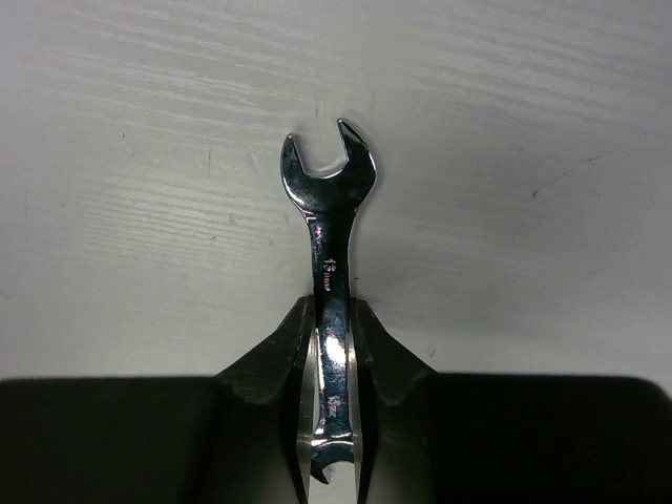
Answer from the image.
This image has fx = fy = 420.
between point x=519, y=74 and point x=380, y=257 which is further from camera The farther one is point x=380, y=257.
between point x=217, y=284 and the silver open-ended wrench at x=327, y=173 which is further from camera The farther one is point x=217, y=284.
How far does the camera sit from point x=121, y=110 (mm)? Roughly 124mm.
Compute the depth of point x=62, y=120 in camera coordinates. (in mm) Somewhere near 126mm.
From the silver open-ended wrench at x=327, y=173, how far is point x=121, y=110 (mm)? 65mm or so.
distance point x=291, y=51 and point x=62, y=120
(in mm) I get 75mm.
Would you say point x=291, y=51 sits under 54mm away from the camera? No.
